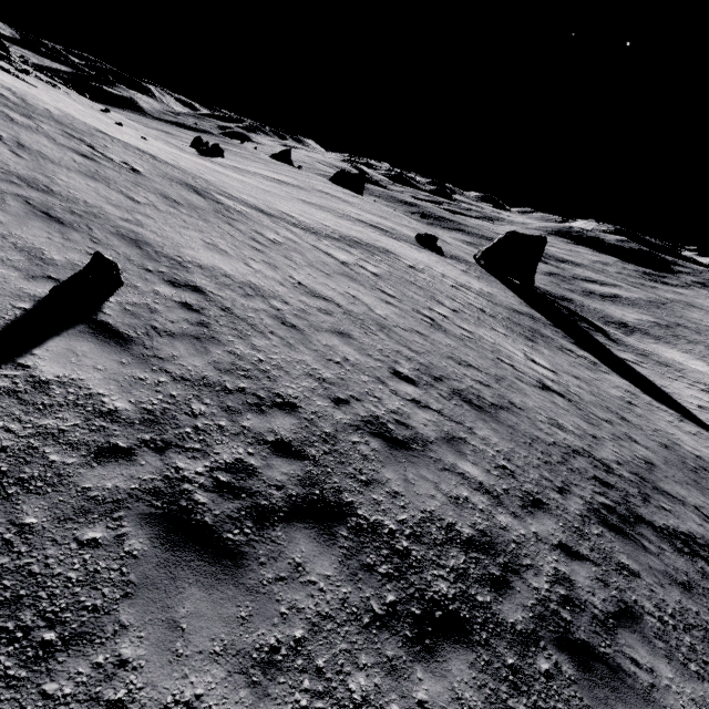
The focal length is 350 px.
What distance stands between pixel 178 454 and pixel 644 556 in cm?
996

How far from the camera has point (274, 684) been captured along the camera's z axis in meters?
3.47

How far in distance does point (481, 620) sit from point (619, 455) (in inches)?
406

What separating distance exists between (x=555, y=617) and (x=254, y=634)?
4709 millimetres

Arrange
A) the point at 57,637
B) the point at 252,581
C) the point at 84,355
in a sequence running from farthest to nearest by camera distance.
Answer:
1. the point at 84,355
2. the point at 252,581
3. the point at 57,637

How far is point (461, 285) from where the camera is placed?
90.8 ft

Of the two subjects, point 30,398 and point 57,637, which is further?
point 30,398

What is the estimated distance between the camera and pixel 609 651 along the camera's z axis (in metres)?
5.46

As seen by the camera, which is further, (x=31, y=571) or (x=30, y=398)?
(x=30, y=398)

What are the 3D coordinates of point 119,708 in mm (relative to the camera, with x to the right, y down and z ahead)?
(-1935, 2910, 2914)

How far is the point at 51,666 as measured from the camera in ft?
9.60

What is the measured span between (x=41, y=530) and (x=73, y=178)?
10964 millimetres

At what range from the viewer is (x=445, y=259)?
3838 centimetres

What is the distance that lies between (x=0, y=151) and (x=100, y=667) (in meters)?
12.5

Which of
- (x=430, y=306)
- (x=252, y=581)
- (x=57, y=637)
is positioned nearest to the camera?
(x=57, y=637)

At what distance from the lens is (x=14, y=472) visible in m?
3.81

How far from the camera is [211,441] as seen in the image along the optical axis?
534 cm

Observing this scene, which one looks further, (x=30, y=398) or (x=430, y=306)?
(x=430, y=306)

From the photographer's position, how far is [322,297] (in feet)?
39.0

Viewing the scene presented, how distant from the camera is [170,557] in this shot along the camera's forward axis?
3895 mm

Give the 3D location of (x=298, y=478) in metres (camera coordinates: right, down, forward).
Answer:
(-0.87, 1.93, 5.53)

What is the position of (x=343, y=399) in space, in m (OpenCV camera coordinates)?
(-0.23, 0.97, 7.68)

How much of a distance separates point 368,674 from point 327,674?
1.62ft
